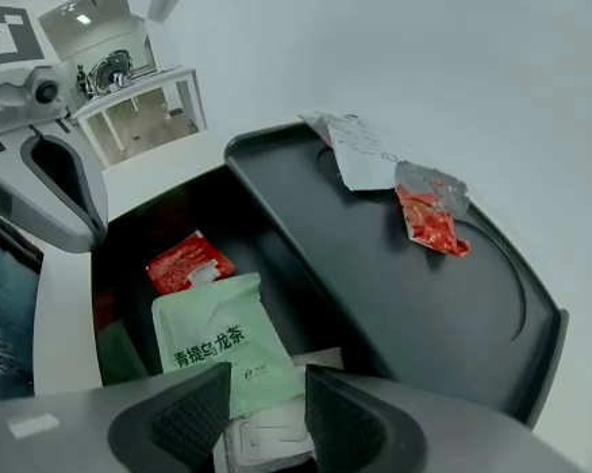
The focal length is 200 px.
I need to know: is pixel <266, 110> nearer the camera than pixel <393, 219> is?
No.
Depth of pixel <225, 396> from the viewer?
About 80 millimeters.
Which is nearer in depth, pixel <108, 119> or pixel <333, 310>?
Pixel <333, 310>.
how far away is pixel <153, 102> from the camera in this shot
About 3384 millimeters.
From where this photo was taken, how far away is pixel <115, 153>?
About 2000 millimeters.
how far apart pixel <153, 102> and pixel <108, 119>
About 2380 millimeters.
